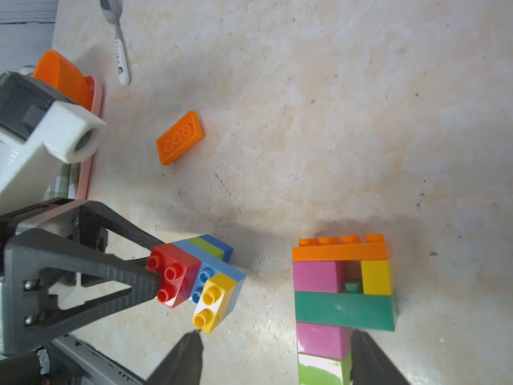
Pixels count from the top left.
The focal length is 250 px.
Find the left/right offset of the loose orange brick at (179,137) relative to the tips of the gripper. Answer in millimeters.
113 millimeters to the left

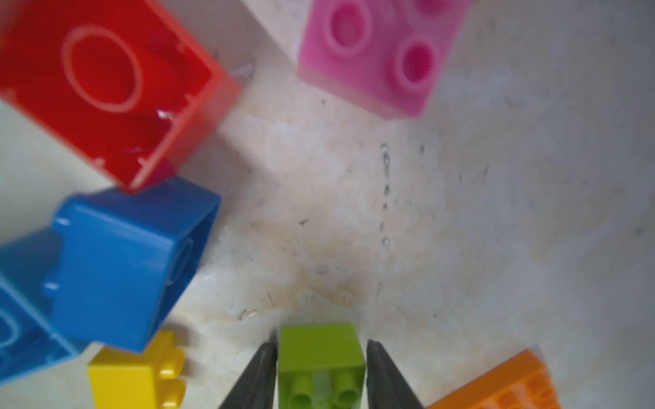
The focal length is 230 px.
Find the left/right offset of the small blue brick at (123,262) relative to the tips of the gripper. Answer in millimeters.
41 millimeters to the left

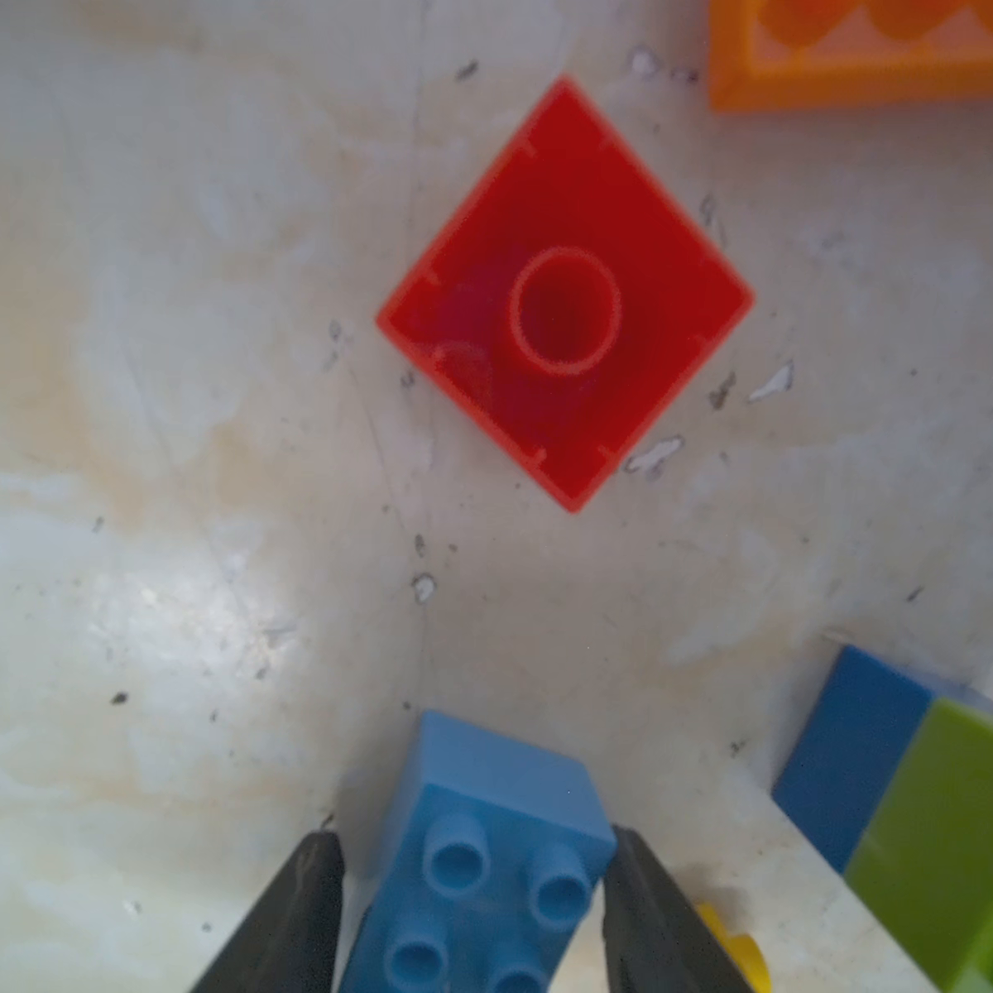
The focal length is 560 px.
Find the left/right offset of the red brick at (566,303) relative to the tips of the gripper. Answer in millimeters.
11 millimeters to the right

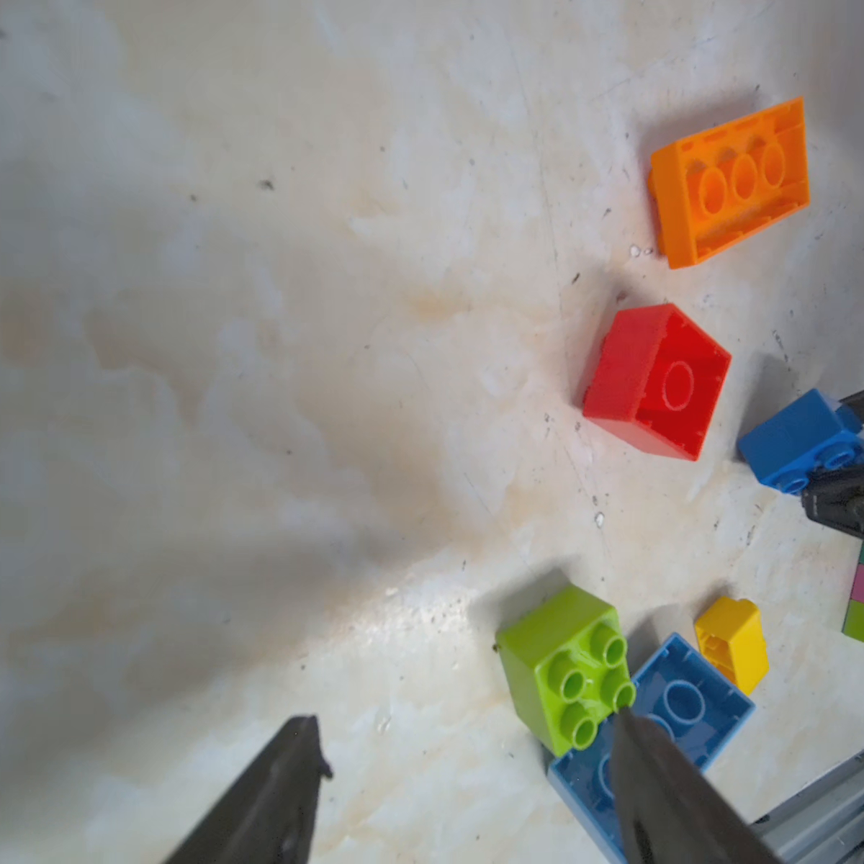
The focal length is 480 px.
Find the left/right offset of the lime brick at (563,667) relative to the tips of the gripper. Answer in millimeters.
29 millimeters to the right

